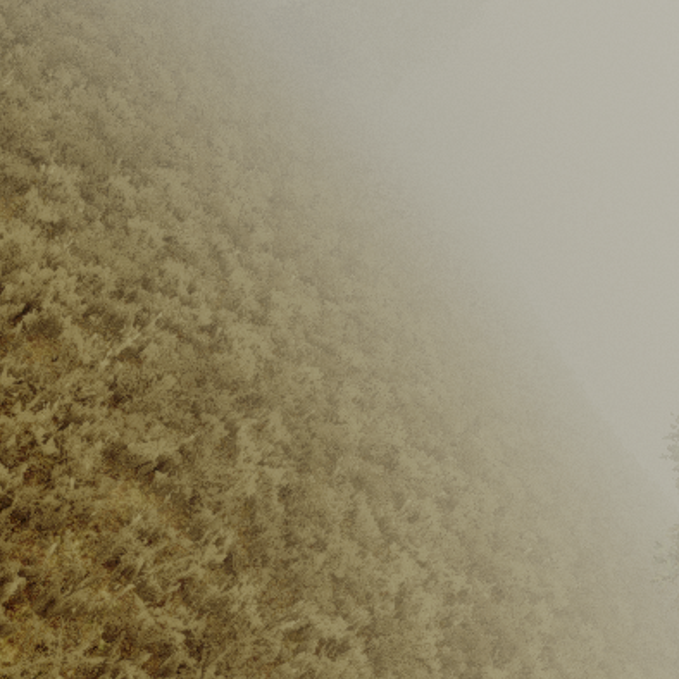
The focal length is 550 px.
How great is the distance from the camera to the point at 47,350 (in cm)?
598

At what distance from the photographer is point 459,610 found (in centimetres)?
751

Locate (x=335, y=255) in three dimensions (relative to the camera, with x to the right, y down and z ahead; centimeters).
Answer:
(-5, -220, 1535)

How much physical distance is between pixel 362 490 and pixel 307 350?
3.28 m

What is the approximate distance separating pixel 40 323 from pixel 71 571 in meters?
2.66

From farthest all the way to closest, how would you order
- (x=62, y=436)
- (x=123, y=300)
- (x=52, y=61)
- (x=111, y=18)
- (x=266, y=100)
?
(x=266, y=100) → (x=111, y=18) → (x=52, y=61) → (x=123, y=300) → (x=62, y=436)

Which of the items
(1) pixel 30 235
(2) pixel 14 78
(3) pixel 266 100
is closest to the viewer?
(1) pixel 30 235

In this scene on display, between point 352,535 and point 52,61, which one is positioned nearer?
point 352,535

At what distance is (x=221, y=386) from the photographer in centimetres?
718

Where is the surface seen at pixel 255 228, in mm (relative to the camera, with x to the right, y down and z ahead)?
(-1699, -2267, 12024)

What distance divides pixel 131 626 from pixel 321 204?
14.6 m

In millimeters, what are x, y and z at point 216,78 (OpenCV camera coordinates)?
(-3602, -7724, 17709)

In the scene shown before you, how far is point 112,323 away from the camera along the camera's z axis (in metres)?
6.86

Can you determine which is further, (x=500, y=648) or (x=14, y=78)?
(x=14, y=78)

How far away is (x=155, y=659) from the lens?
4396 millimetres

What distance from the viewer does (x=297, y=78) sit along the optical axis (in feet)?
109

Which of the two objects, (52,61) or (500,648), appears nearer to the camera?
(500,648)

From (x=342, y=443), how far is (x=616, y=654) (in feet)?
24.7

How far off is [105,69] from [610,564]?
1686 cm

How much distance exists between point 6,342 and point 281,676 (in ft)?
13.8

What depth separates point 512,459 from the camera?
14152 millimetres

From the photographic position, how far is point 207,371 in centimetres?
693
